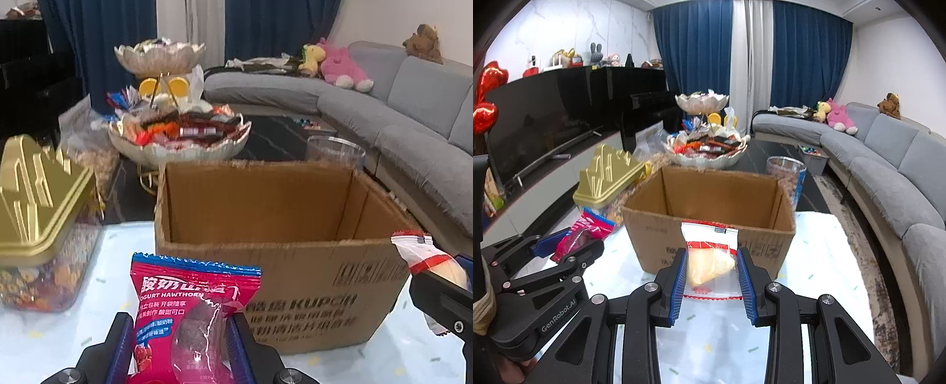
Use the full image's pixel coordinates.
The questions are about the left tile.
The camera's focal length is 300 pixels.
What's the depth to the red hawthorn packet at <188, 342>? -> 3.6 inches
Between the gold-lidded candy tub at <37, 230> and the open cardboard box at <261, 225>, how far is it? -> 10.2 inches
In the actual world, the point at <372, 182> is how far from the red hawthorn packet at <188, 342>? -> 11.8 inches
